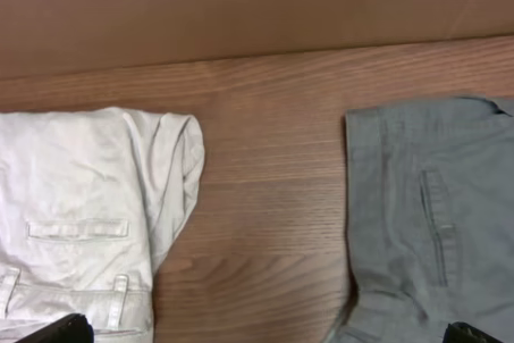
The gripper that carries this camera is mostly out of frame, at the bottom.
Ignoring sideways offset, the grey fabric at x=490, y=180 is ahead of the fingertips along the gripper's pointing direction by 32.0 cm.
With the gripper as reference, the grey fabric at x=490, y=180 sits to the right.
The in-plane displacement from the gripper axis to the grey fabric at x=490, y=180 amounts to 25.4 cm right and 8.6 cm down.
